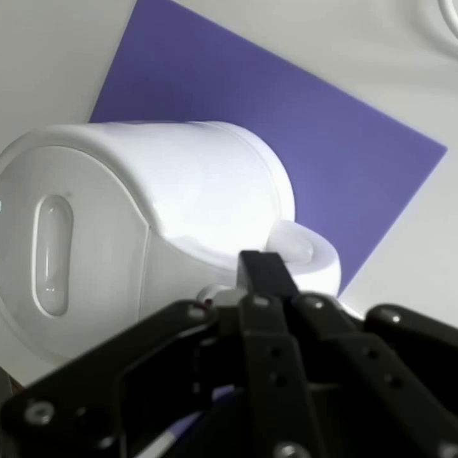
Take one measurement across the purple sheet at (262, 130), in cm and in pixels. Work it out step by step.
Physical size ≈ 25.9 cm
Edge pixels: (122, 37), (395, 219)
Apparent size = √((395 - 122)² + (219 - 37)²) = 328 px
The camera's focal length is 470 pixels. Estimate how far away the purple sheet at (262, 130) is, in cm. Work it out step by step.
Depth = focal length · physical size / apparent size = 470 · 25.9 / 328 = 37.1 cm
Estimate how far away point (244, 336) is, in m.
0.105
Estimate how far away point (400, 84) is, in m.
0.303
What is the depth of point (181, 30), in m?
0.368
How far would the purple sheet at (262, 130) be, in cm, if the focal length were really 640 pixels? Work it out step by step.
Depth = focal length · physical size / apparent size = 640 · 25.9 / 328 = 50.5 cm
